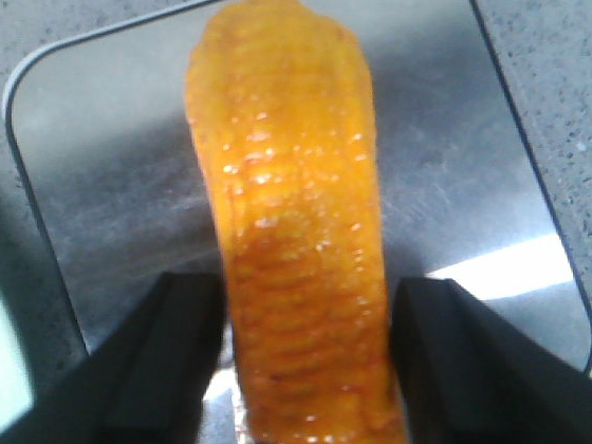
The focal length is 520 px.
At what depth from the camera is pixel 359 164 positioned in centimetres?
10.5

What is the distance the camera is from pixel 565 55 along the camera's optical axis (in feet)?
0.59

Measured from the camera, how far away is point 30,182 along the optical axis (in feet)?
0.49

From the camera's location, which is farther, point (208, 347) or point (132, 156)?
point (132, 156)

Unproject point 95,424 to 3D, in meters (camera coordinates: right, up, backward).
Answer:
(-0.027, -0.028, -0.074)

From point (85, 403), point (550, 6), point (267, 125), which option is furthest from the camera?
point (550, 6)

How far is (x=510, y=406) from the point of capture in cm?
8.0

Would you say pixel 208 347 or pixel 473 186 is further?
pixel 473 186

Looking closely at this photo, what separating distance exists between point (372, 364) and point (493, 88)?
0.10 m

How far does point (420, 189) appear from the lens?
15.0cm

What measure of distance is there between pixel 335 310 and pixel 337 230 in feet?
0.05

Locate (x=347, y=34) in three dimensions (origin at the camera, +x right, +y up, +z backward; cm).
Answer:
(1.1, 4.0, -10.7)

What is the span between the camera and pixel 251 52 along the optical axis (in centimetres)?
10.1

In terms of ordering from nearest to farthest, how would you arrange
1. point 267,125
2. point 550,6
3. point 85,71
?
point 267,125 → point 85,71 → point 550,6

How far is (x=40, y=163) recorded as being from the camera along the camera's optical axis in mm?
148

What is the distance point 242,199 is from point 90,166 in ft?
0.21

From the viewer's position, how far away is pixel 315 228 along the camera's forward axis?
10.3cm

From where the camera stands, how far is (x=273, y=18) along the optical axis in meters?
0.10

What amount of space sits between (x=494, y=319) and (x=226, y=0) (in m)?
0.13

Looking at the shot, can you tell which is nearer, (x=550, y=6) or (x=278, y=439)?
(x=278, y=439)

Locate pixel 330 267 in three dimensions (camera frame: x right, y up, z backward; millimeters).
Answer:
(7, -9, -103)

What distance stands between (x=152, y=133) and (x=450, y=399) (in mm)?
107

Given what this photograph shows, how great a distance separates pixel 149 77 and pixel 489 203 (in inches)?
4.13
